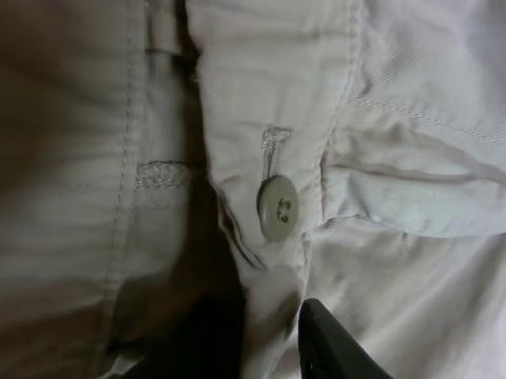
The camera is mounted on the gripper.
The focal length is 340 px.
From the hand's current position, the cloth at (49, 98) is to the left.
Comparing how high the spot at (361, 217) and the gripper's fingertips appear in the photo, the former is higher.
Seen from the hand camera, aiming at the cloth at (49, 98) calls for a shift up.
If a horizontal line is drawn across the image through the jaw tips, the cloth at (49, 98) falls above it.
